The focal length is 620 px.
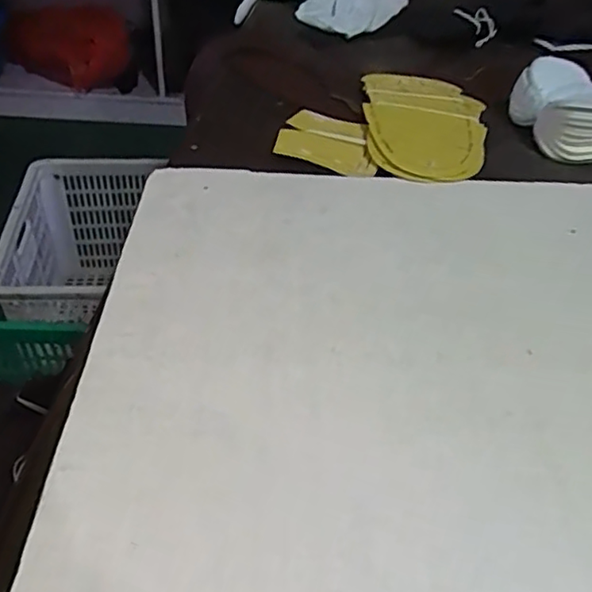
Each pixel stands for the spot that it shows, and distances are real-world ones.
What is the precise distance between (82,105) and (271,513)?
7.012 feet

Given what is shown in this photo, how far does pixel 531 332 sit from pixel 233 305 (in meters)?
0.17

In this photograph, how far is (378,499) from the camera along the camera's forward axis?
0.877 feet

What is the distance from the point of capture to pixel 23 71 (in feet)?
7.12

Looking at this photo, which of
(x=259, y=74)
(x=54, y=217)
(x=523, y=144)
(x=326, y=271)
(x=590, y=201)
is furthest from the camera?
(x=54, y=217)

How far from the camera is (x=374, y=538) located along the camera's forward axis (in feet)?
0.84

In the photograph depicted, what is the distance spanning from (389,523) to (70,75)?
7.113 feet

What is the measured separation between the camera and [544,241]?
1.370 ft

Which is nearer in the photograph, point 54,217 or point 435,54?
point 435,54

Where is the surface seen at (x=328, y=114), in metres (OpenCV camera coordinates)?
(0.028, -0.158, 0.539)

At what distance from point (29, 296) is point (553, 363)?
920 mm

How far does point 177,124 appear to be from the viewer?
2077mm

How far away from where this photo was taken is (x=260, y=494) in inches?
10.54

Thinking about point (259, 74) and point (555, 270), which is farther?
point (259, 74)

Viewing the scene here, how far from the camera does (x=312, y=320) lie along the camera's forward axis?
347mm

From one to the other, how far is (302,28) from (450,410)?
0.60m

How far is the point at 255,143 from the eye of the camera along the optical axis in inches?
19.58

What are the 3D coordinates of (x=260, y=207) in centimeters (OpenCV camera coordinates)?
(-2.5, -6.2, 43.2)

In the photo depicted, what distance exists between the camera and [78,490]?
261 mm

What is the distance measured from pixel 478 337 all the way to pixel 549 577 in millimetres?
132

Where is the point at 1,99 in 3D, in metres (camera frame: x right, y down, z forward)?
(-1.031, -0.687, 2.154)

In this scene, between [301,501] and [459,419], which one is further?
[459,419]

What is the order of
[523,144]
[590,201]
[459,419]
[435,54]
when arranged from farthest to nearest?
1. [435,54]
2. [523,144]
3. [590,201]
4. [459,419]
